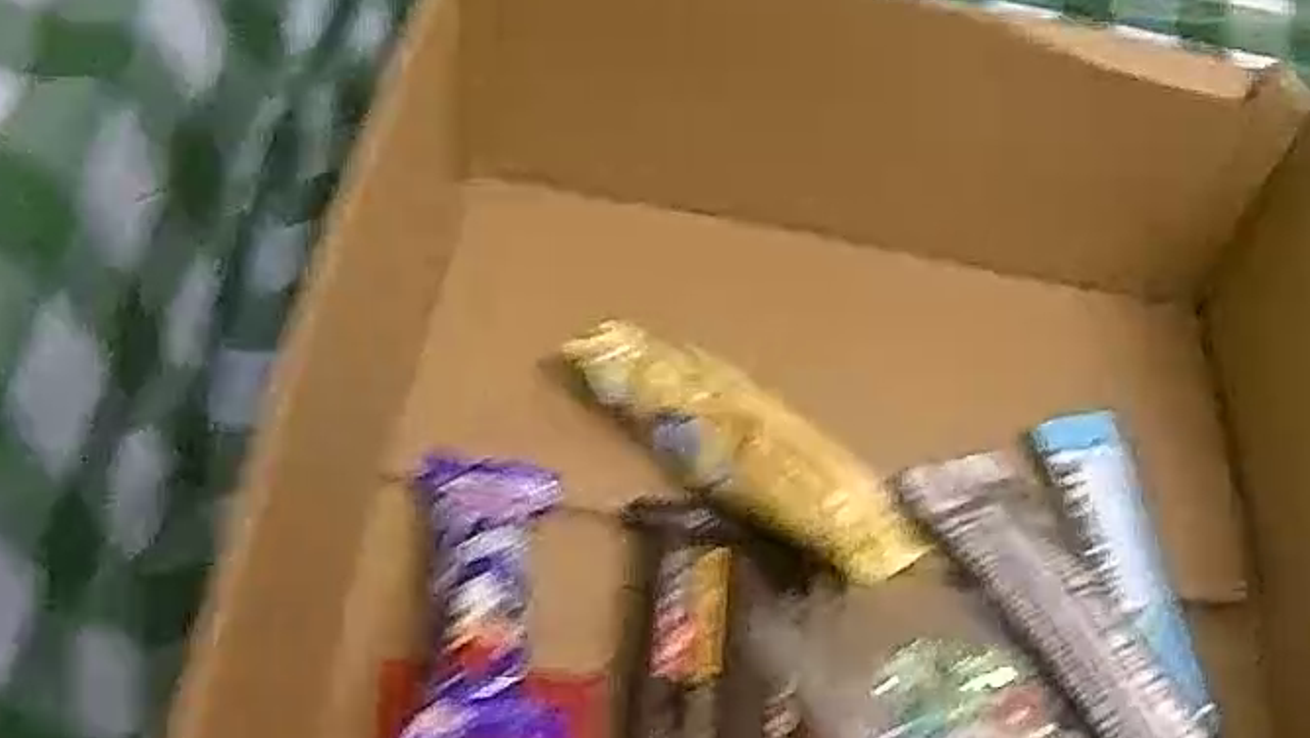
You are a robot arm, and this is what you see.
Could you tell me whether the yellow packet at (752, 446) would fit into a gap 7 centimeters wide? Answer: yes
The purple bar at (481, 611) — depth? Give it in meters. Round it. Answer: 0.35 meters.
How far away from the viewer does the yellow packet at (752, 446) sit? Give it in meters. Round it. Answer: I'd say 0.40 meters.
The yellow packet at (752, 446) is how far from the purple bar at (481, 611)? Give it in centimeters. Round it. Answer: Roughly 9 centimeters in a straight line.
